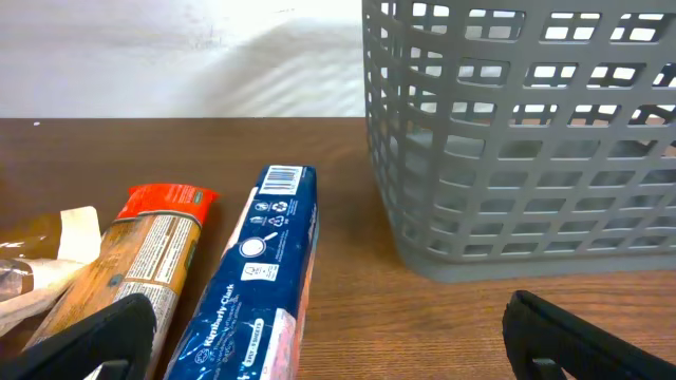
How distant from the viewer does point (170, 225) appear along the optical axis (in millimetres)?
307

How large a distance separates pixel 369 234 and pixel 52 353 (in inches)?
12.06

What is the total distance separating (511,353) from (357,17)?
0.54 metres

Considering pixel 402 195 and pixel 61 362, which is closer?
pixel 61 362

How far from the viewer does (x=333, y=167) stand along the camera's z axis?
1.542ft

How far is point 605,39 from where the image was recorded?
0.575ft

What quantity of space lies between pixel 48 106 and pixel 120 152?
21.9 centimetres

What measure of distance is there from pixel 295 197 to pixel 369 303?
10.8 cm

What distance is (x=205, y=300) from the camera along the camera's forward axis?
0.20 meters

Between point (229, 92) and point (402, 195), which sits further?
point (229, 92)

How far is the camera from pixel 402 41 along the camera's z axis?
204 mm

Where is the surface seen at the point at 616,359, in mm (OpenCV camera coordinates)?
(51, 31, 62)

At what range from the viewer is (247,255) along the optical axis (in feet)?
0.74

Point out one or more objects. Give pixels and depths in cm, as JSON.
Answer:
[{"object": "orange-red packet", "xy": [138, 259], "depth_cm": 27.1}, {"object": "blue packet", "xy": [254, 285], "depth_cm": 20.6}]

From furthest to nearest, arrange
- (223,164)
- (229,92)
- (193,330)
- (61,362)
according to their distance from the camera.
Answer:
(229,92), (223,164), (193,330), (61,362)

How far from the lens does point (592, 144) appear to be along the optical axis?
0.23 m

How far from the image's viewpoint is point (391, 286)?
302 mm

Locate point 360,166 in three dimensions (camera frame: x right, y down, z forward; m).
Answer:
(0.029, -0.035, 0.474)
